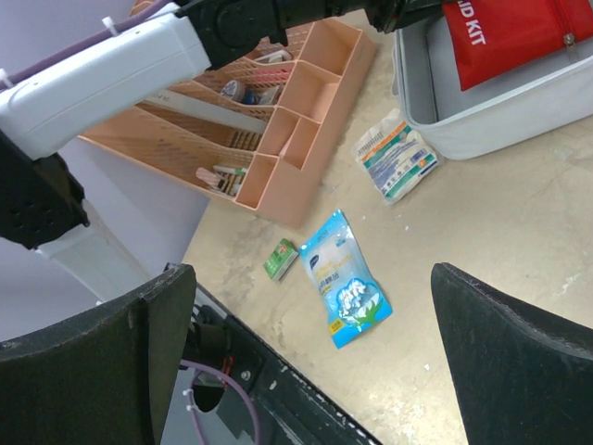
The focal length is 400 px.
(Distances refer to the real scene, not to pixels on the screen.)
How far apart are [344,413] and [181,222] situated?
0.55 meters

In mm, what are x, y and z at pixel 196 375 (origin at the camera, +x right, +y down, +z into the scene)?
(-164, 254, 669)

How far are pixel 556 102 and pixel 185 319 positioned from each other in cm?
39.3

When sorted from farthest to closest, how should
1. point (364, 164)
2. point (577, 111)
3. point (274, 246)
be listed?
point (274, 246)
point (364, 164)
point (577, 111)

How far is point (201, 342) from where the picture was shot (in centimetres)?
59.3

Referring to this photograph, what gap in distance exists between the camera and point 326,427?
0.47 m

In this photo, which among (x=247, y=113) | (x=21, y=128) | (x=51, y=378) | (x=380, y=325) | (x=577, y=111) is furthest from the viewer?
(x=247, y=113)

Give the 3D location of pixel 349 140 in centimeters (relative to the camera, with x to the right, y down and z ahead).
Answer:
(8.3, -12.6, 61.9)

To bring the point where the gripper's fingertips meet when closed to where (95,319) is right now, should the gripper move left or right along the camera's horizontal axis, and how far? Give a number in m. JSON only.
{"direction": "left", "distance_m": 0.052}

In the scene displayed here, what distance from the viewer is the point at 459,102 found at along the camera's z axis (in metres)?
0.49

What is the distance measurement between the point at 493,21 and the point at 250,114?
427mm

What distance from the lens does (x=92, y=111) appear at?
14.13 inches

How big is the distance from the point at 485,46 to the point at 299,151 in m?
0.30

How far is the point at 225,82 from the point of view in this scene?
0.83m

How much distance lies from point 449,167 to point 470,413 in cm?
41.1

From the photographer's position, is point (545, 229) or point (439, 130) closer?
point (545, 229)

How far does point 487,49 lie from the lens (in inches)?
16.04

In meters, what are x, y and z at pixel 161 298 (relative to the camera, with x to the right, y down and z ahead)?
(-0.039, 0.022, 0.118)

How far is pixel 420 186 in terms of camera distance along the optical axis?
0.50m

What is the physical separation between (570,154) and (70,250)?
51.8cm

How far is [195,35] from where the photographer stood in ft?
1.16

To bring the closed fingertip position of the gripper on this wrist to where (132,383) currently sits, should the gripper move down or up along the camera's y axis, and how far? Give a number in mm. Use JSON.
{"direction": "down", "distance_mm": 22}

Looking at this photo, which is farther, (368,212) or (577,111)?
(368,212)

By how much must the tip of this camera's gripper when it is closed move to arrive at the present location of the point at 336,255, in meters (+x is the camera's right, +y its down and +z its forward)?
(0.049, 0.027, 0.396)

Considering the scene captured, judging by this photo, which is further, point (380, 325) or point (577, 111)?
point (380, 325)

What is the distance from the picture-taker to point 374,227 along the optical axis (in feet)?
1.74

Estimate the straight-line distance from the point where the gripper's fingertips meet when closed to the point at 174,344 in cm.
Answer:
5.3
